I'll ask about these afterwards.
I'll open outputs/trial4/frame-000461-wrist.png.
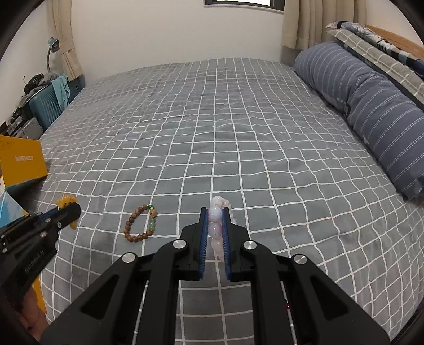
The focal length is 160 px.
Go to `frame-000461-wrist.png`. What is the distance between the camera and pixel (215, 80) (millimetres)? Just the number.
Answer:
666
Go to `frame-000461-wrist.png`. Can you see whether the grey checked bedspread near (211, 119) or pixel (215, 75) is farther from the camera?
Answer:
pixel (215, 75)
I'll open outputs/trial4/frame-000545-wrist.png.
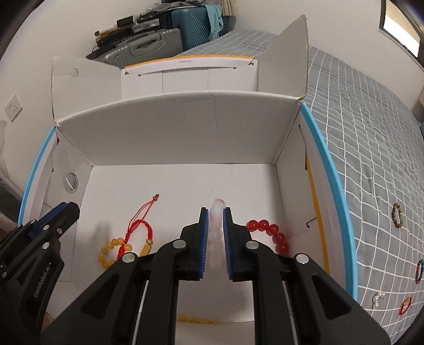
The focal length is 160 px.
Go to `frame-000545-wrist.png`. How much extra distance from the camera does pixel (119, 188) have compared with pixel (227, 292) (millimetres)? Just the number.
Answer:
69
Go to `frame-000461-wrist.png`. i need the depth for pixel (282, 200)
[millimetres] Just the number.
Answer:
245
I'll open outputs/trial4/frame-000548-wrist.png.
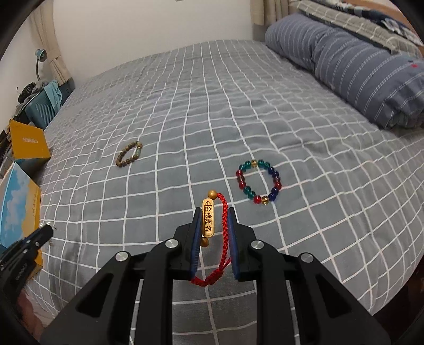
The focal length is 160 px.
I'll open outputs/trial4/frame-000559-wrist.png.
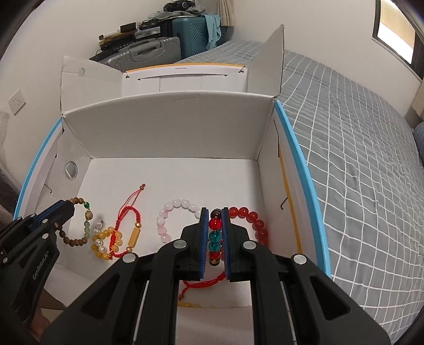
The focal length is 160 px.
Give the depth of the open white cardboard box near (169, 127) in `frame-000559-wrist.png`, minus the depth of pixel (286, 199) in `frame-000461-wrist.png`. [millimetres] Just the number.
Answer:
-34
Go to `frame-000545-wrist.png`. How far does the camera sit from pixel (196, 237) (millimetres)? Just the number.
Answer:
84
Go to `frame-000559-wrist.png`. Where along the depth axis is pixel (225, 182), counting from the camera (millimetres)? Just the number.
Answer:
242
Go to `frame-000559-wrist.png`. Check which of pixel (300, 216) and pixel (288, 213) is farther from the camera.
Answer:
pixel (288, 213)
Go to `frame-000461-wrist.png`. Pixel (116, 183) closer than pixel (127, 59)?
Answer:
yes
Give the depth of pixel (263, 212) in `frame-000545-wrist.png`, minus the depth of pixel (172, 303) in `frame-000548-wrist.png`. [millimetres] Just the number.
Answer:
81
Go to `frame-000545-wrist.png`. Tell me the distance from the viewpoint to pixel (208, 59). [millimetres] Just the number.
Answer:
311
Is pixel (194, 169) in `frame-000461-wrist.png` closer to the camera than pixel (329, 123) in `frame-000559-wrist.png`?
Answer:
yes
